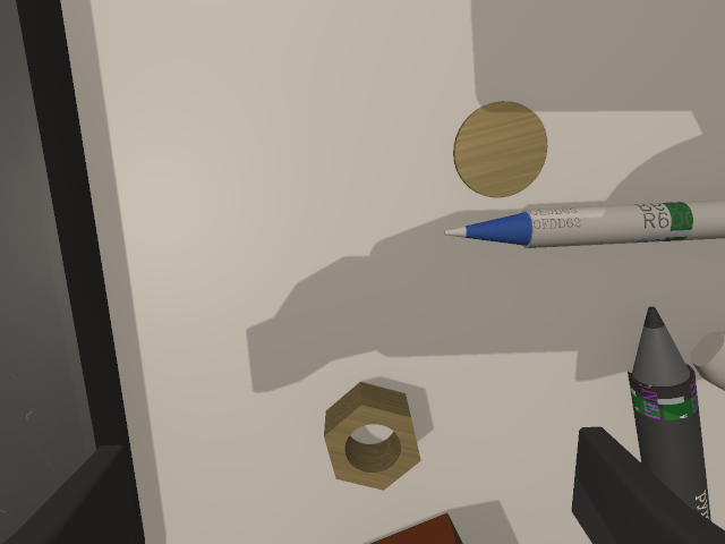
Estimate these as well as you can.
**How far does the camera sit from point x=84, y=296?
(1) 12.5 cm
(2) 8.5 cm
(3) 5.7 cm**
1

**How distant is the pen located at x=603, y=224 from the nut located at x=375, y=457?
(1) 17.6 cm
(2) 5.0 cm
(3) 9.4 cm
(4) 2.7 cm**
3

**Find the depth of the coin located at x=500, y=149.
(1) 12.7 cm
(2) 21.2 cm
(3) 7.6 cm**
1

**Between the pen located at x=603, y=224 and the nut located at x=375, y=457, which is further from where the shot was taken?
(1) the nut
(2) the pen**
1

**How far does the coin located at x=500, y=149 sit from point x=330, y=391?
(1) 8.7 cm
(2) 14.4 cm**
1

**In this picture, how far from the camera is the marker located at x=668, y=415?
(1) 13.4 cm
(2) 50.0 cm
(3) 25.9 cm**
1

